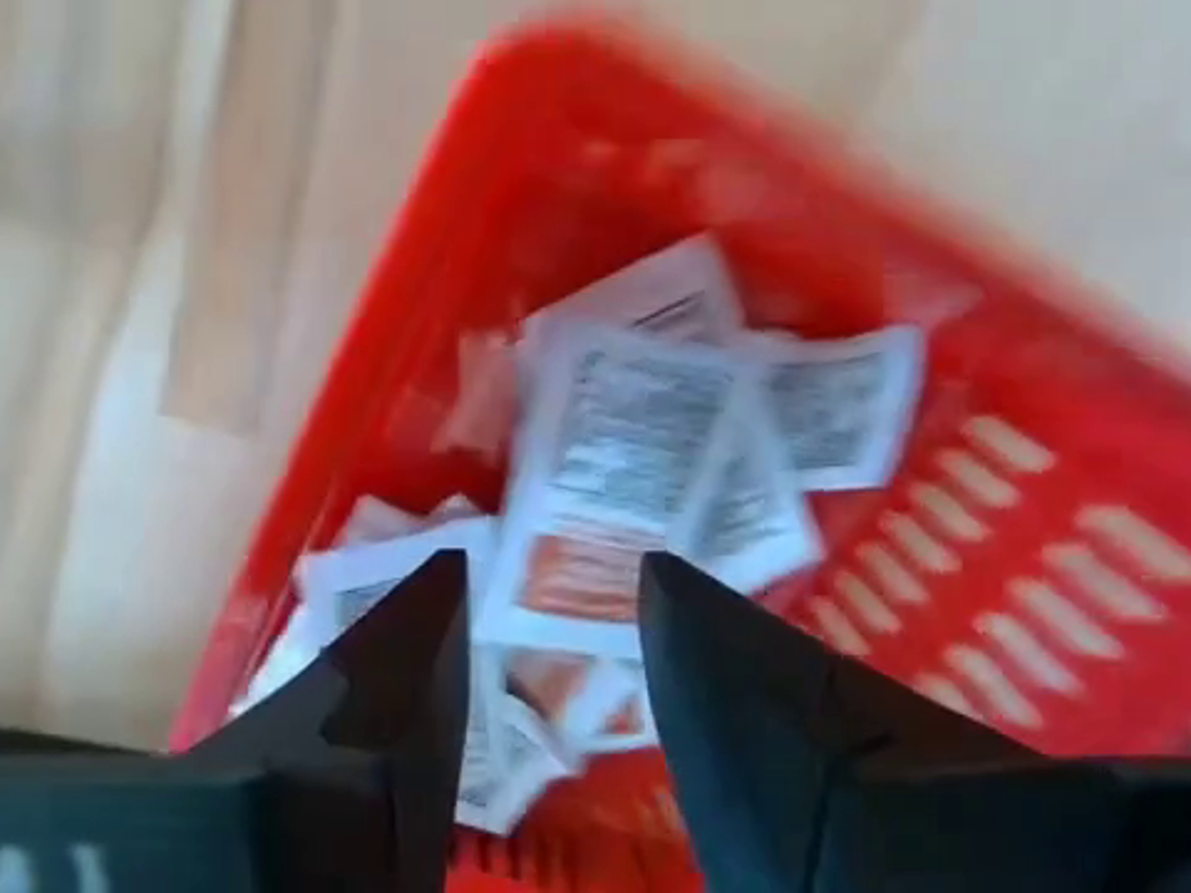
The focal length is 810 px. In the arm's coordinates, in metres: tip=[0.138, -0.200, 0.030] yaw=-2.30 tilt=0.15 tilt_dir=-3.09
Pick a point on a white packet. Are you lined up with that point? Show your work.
White packet: pixel (842, 383)
Going straight down, the gripper lands at: (548, 533)
Offset right in the picture ~ 0.044 m
Offset up in the picture ~ 0.022 m
Picture right, in the arm's axes = (cos(yaw), sin(yaw)) = (cos(-2.30), sin(-2.30)) = (-0.666, -0.746)
Picture up, in the arm's axes = (-sin(yaw), cos(yaw)) = (0.746, -0.666)
Move = offset right * picture right + offset up * picture up = 0.044 * (-0.666, -0.746) + 0.022 * (0.746, -0.666) = (-0.013, -0.047) m
New position = tip + move = (0.138, -0.200) + (-0.013, -0.047) = (0.125, -0.247) m
Length of the move = sqrt((-0.013)**2 + (-0.047)**2) = 0.049 m
Lined up (within 0.02 m)? 0.049 >= 0.02, so no
